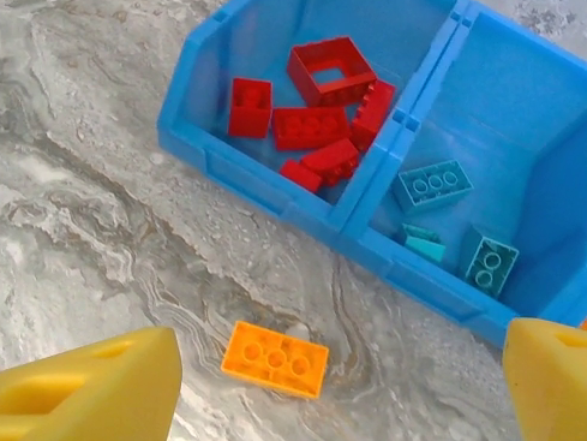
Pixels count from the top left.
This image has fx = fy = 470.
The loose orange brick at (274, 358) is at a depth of 300 millimeters.
